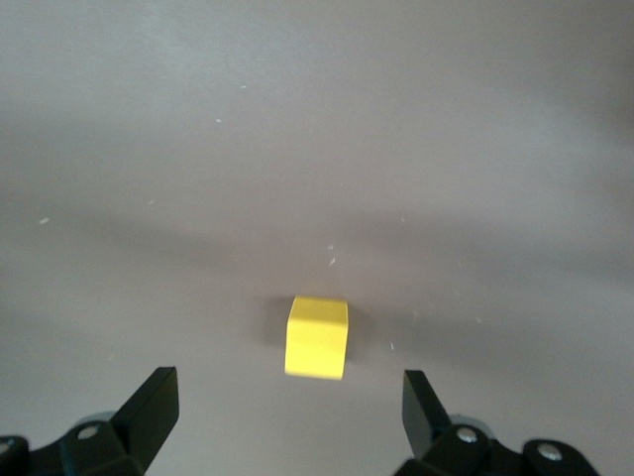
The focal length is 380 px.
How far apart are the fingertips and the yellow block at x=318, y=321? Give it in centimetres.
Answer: approximately 15.2 centimetres
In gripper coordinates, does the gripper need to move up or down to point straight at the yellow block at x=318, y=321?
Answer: down
